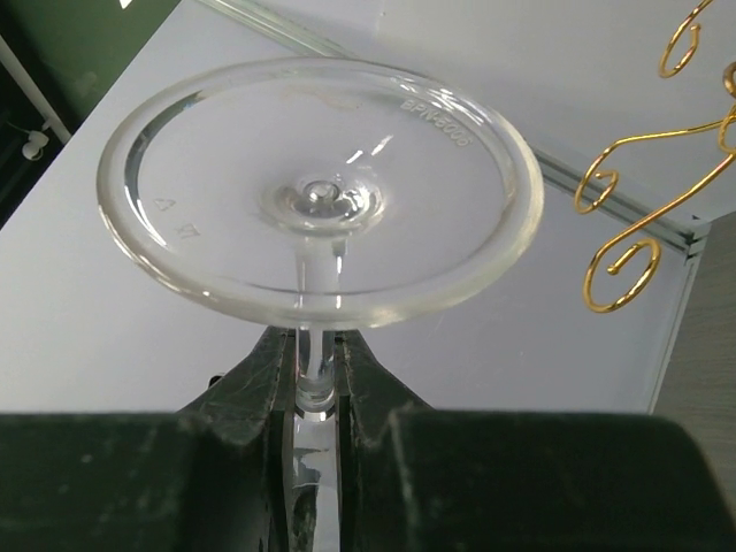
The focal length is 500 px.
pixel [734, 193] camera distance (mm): 752
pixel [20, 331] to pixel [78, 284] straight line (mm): 99
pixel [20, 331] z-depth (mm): 645
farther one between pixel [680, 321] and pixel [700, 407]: pixel [680, 321]
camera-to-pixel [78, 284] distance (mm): 675
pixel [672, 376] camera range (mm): 707
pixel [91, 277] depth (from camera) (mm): 681
